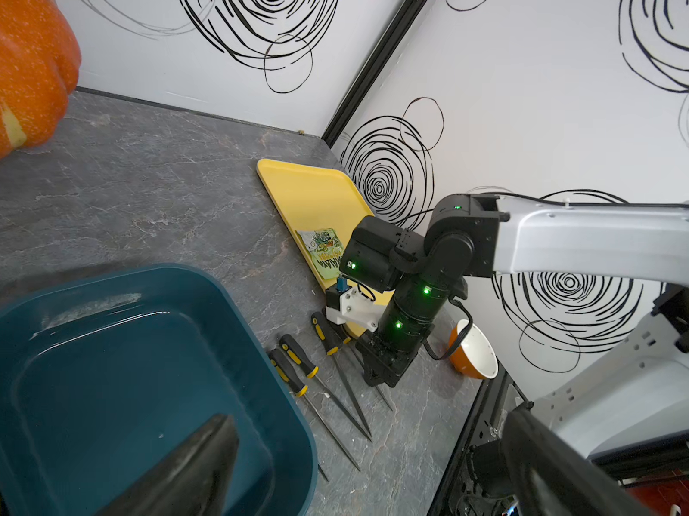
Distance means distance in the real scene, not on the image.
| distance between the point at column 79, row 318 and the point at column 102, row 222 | 13.4 cm |
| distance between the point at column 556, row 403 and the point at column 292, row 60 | 75.0 cm |
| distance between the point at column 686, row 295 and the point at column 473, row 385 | 39.7 cm |
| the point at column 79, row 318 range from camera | 26.2 cm |
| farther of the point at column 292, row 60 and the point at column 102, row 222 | the point at column 292, row 60 |
